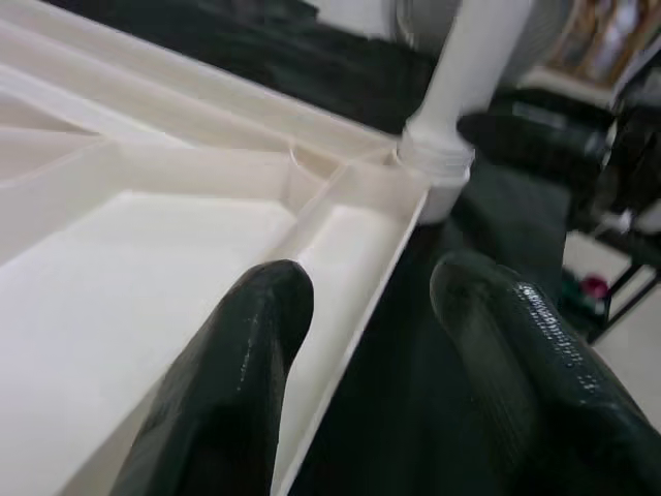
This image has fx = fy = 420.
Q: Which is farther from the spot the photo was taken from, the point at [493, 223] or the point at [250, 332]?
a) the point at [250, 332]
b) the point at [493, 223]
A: b)
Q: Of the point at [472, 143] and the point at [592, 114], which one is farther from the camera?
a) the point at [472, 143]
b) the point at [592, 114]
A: a)
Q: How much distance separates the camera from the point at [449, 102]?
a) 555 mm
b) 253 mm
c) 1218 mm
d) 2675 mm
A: b)
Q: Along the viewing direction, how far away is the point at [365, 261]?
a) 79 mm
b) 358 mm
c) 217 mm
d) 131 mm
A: c)
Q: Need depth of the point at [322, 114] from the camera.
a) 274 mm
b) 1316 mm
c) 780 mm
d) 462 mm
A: a)
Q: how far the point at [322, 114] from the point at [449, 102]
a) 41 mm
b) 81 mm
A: b)
